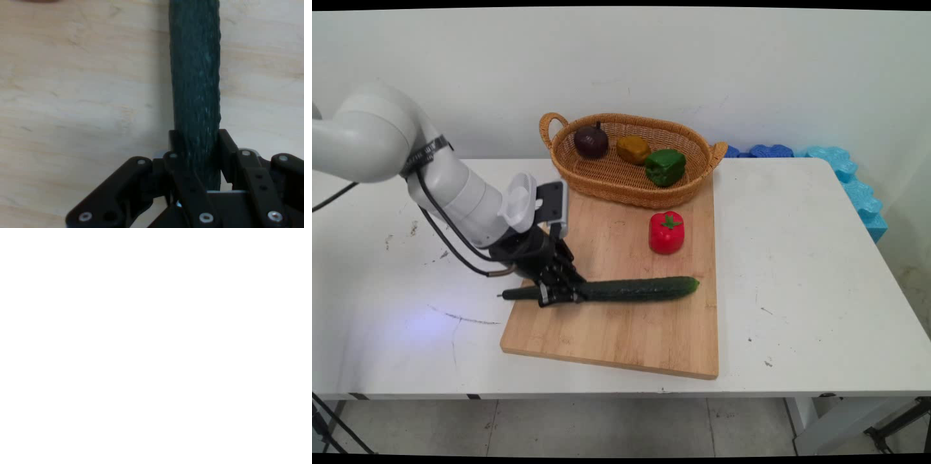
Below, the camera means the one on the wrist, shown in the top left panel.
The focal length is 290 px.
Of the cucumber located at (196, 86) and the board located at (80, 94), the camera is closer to the cucumber.
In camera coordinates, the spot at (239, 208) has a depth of 109 millimeters.
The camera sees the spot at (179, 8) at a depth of 187 millimeters.
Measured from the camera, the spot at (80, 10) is 255 millimeters away.
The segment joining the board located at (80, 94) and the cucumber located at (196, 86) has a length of 112 millimeters.
